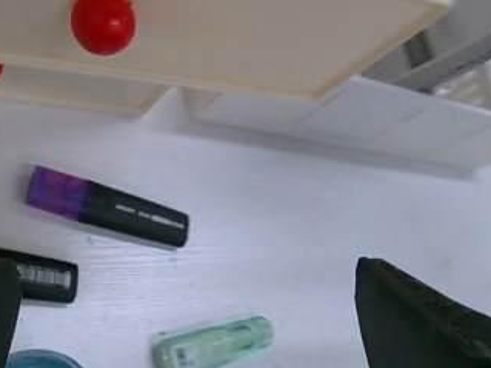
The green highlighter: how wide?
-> 24 mm
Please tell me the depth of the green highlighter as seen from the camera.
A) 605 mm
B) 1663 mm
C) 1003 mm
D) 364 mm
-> D) 364 mm
